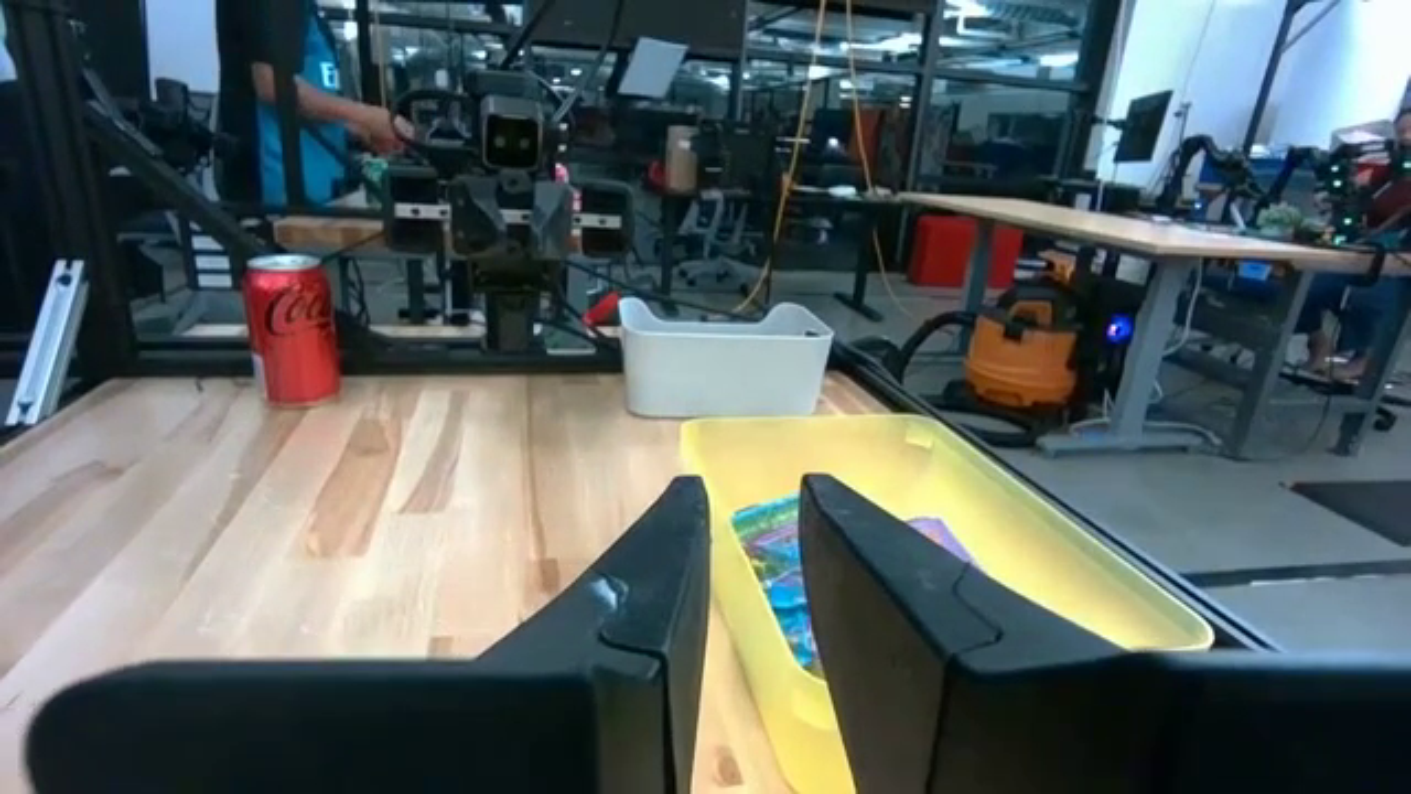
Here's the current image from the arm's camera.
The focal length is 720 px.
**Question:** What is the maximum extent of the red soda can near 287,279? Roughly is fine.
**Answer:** 0.13 metres

